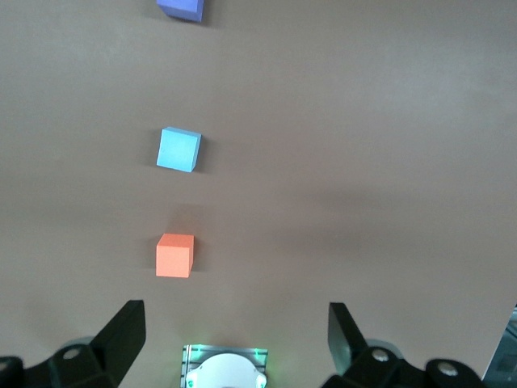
1. Does a leftward nudge carry the orange block at <174, 248> away from the centre or toward the centre of the image?
away from the centre
2. After turning the picture upside down, would the orange block at <174, 248> end up nearer the bottom edge than the blue block at <178, 143>?
no
